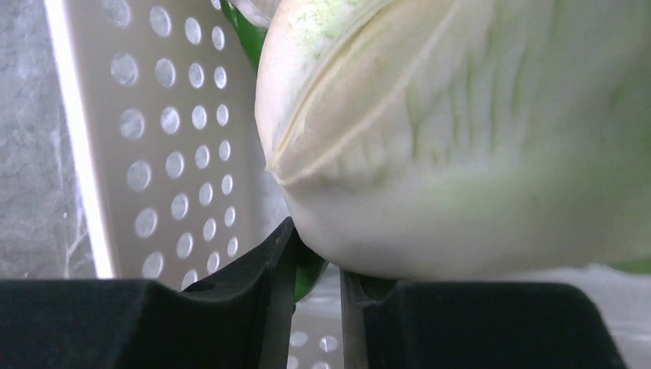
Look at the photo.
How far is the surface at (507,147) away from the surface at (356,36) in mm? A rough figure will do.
Approx. 46 millimeters.
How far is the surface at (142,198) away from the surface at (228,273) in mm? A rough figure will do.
Approx. 38 millimeters.
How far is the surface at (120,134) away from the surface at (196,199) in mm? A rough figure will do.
Approx. 38 millimeters.
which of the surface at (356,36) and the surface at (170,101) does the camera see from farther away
The surface at (170,101).
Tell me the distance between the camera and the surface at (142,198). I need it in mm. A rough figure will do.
Approx. 99 millimeters.
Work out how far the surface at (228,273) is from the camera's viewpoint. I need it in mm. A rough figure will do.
Approx. 84 millimeters.
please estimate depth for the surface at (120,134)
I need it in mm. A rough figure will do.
Approx. 91 millimeters.
